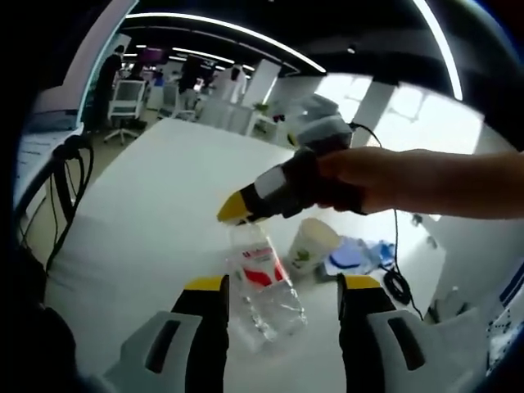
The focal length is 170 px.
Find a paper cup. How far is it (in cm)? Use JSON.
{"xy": [317, 241], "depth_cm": 24.0}
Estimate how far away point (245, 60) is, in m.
4.289
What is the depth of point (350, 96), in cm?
299.0
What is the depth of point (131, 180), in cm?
26.7
